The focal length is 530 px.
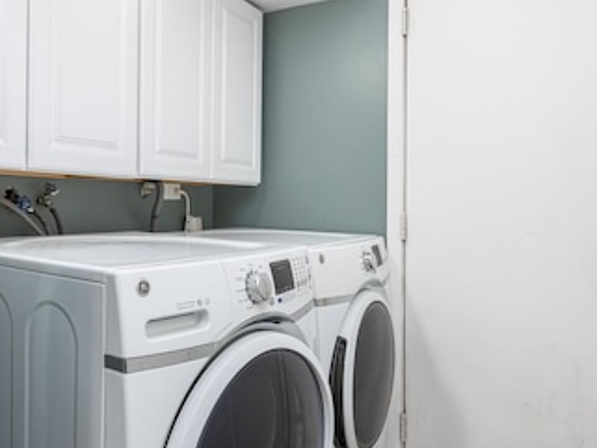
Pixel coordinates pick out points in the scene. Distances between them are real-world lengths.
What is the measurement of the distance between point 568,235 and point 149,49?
1.56m

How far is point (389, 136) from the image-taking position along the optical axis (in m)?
2.17

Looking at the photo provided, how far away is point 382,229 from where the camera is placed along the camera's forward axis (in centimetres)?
220

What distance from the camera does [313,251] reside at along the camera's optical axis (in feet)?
4.98

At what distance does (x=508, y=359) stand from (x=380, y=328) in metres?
0.55

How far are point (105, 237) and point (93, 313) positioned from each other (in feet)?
2.72

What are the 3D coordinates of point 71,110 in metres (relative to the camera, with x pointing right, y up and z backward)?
(-0.65, 0.32, -1.46)

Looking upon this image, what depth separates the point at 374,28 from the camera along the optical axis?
2230 mm

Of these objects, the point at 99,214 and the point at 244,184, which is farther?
the point at 244,184

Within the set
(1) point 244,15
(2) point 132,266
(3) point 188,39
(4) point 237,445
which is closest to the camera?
(2) point 132,266

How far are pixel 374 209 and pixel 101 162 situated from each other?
1122 mm

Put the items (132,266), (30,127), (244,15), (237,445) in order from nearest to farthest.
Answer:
(132,266)
(237,445)
(30,127)
(244,15)

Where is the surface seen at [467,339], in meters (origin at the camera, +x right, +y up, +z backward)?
(0.63, -0.45, -2.09)

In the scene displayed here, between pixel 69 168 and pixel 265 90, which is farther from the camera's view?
pixel 265 90

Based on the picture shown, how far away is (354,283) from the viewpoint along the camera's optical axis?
1698mm

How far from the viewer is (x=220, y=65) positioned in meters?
2.10

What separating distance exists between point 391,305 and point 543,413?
645 mm

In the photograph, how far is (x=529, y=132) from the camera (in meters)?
1.99

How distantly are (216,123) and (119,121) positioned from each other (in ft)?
1.74

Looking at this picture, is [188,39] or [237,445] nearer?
[237,445]

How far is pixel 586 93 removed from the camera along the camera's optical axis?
1.91m

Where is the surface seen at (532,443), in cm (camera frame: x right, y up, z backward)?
(84, -80, -198)

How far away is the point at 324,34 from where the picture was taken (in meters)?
2.32
